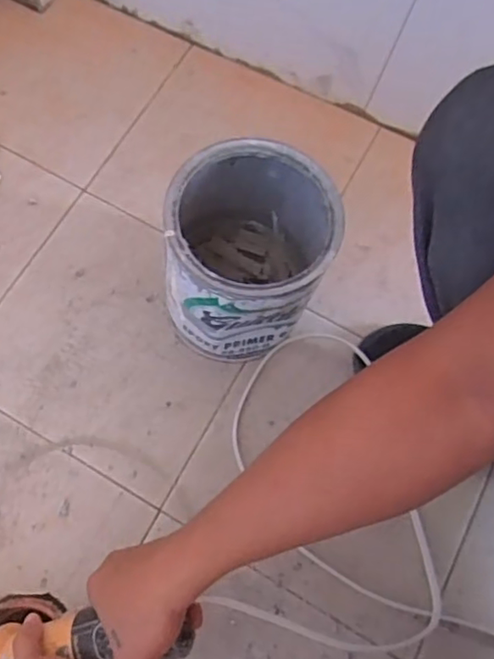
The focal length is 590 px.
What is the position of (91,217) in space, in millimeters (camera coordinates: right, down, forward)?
(-211, -150, 777)

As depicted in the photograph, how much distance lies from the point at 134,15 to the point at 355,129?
0.397 meters

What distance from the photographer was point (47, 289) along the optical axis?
735 mm

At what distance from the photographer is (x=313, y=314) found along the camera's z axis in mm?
760

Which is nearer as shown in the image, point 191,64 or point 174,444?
point 174,444

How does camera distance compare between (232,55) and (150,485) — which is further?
(232,55)

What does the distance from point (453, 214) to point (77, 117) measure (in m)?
0.631

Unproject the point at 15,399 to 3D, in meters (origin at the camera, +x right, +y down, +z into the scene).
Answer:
(-0.279, 0.084, 0.681)

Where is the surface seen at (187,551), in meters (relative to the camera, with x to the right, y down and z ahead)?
(-0.044, 0.159, 0.423)

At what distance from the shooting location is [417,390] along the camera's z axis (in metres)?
0.366

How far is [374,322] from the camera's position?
30.27 inches

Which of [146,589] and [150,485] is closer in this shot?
[146,589]

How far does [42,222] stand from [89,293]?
12.6cm

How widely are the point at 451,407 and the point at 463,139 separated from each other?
0.154m

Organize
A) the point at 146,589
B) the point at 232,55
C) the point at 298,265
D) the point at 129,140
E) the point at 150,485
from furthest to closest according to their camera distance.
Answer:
the point at 232,55
the point at 129,140
the point at 298,265
the point at 150,485
the point at 146,589

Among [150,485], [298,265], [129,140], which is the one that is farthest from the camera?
[129,140]

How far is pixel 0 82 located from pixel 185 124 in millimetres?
295

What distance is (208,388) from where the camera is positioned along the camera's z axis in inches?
28.06

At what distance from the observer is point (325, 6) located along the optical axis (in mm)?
780

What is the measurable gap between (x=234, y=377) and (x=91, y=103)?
459 mm

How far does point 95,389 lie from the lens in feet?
2.276

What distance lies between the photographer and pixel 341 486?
0.388m

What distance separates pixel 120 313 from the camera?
735 millimetres
